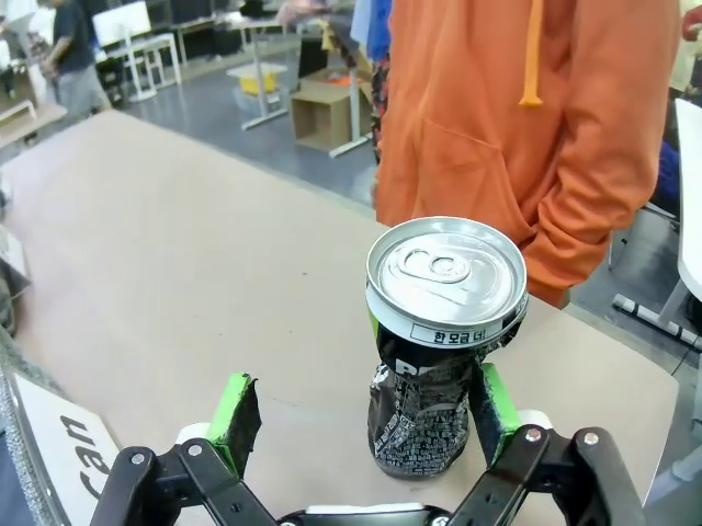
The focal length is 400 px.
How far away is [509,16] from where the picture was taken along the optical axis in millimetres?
315

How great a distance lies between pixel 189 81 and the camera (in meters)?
4.731

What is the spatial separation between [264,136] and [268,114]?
36.1 centimetres

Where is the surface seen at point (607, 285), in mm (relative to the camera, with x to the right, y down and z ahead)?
(1121, 66, 1501)

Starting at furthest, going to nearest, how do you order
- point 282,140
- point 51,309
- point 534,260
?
1. point 282,140
2. point 534,260
3. point 51,309

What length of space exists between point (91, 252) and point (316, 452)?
334 millimetres

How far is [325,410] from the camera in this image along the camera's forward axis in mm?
233

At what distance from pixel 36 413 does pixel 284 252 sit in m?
0.244

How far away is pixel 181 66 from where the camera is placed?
4.737 metres

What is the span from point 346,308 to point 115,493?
233mm

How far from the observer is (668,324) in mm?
1225

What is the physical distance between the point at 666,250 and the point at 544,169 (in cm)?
194.1

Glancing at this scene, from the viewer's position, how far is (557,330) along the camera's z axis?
0.877ft

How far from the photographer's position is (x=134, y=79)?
397.1 centimetres

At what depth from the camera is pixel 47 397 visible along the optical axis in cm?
17.6

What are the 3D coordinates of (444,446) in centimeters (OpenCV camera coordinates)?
(4.3, 8.1, 16.8)

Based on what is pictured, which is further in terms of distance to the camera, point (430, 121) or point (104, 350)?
point (430, 121)

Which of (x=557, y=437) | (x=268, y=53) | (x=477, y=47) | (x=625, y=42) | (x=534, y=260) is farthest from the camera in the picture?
(x=268, y=53)

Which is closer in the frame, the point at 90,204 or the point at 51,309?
the point at 51,309

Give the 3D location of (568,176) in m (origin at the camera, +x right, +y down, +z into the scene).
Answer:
(0.224, -0.097, 0.362)

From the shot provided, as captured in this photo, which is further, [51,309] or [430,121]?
[430,121]

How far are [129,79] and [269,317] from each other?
5.124m

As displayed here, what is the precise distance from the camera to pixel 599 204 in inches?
13.91
